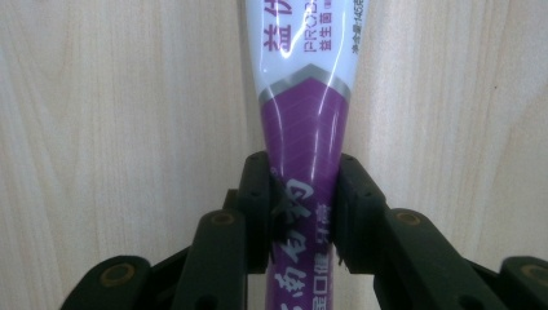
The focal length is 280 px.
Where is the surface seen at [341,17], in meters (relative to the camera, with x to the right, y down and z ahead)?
(0.018, -0.036, 0.074)

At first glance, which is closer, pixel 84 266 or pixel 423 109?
pixel 423 109

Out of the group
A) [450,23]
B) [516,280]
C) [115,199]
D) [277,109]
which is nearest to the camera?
[516,280]

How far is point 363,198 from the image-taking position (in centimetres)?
6.9

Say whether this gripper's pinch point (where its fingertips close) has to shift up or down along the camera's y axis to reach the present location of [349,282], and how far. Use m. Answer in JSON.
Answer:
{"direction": "down", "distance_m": 0.049}

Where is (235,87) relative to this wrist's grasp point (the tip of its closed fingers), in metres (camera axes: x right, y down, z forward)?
(-0.024, -0.034, 0.001)

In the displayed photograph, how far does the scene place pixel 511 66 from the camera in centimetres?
10.7

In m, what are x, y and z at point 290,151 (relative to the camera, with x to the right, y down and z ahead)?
(0.005, -0.001, 0.078)

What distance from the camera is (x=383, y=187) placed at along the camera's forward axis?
11.9 cm

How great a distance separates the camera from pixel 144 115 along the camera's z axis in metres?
0.118

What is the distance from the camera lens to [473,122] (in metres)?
0.112

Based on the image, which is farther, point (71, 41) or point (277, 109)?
point (71, 41)

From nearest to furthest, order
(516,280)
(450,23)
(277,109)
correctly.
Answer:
1. (516,280)
2. (277,109)
3. (450,23)

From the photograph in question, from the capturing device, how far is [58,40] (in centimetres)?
11.3

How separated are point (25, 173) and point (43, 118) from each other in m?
0.028

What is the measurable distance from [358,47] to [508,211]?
0.101 metres

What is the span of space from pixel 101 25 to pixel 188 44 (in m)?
0.036

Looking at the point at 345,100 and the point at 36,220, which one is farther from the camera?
the point at 36,220

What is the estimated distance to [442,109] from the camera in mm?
111

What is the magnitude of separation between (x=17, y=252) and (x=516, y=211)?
227mm

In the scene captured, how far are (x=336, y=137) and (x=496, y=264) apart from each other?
0.106 meters

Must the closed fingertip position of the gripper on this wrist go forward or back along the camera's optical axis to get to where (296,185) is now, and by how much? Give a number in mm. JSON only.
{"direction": "back", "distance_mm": 34}

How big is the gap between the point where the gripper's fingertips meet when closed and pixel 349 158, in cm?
2.3

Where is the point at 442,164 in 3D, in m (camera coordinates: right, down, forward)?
(0.070, 0.004, 0.116)

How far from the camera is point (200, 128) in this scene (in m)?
0.118

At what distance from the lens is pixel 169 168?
0.122 m

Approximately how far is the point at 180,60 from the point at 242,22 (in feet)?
0.095
